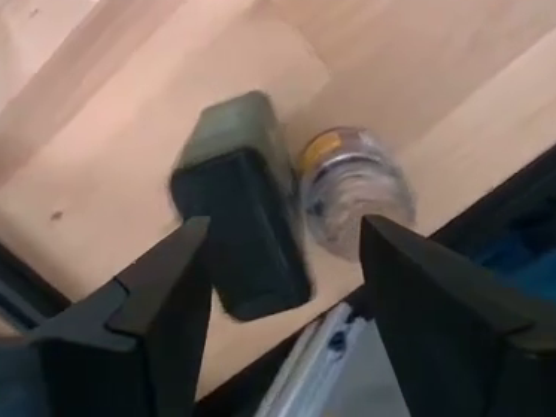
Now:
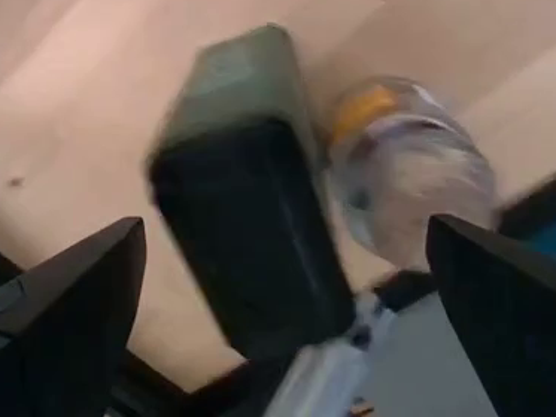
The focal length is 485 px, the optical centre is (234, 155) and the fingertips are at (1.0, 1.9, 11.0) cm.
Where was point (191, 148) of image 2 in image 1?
[195, 171]
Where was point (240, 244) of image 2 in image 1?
[231, 235]
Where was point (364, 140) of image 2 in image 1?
[321, 170]
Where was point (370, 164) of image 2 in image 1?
[323, 185]
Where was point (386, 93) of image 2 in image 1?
[338, 138]
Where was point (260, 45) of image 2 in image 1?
[245, 103]
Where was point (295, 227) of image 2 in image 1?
[269, 225]
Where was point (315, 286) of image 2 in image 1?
[281, 263]
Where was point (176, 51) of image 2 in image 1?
[184, 113]
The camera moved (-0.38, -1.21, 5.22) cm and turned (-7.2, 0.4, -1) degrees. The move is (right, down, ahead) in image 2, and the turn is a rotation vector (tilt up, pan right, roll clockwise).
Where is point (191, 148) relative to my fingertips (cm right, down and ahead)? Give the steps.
Match in image 1: (195, 171)
Lens distortion: small
With the camera's turn undone = (195, 171) rotated by (7.2, -0.4, 1) degrees = (192, 109)
Shift in y = 109 - 148 = -39 px
Pixels from centre = 109 - 155 = -46 px
Depth = (focal length × move down - pixels from centre × move ahead) / shift = (485 × (-1.21) - (-46) × 5.22) / (-39) = (-586.85 - (-240.12)) / (-39) = -346.73 / (-39) = 8.9 cm
Right of the camera = (x - centre x) × depth / focal length = (191 - 234) × 8.9 / 485 = -0.8 cm
Down from the camera = (y - centre y) × depth / focal length = (148 - 155) × 8.9 / 485 = -0.1 cm
From the fingertips = (right, down, depth) - fingertips = (-0.8, -0.1, 8.9) - (1.0, 1.9, 11.0) = (-1.8, -2.0, -2.1) cm
Is that point where the fingertips would close? no
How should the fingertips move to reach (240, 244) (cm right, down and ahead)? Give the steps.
Match in image 1: (231, 235)
Lens distortion: small
With the camera's turn undone = (231, 235) rotated by (7.2, -0.4, 1) degrees = (227, 173)
Shift in y = 173 - 244 = -71 px
Pixels from centre = 173 - 155 = 18 px
Depth = (focal length × move down - pixels from centre × move ahead) / shift = (485 × (-1.21) - 18 × 5.22) / (-71) = (-586.85 - 93.96) / (-71) = -680.81 / (-71) = 9.6 cm
Right of the camera = (x - centre x) × depth / focal length = (240 - 234) × 9.6 / 485 = 0.1 cm
Down from the camera = (y - centre y) × depth / focal length = (244 - 155) × 9.6 / 485 = 1.8 cm
From the fingertips = (right, down, depth) - fingertips = (0.1, 1.8, 9.6) - (1.0, 1.9, 11.0) = (-0.9, -0.1, -1.4) cm
Is that point where the fingertips would close? yes
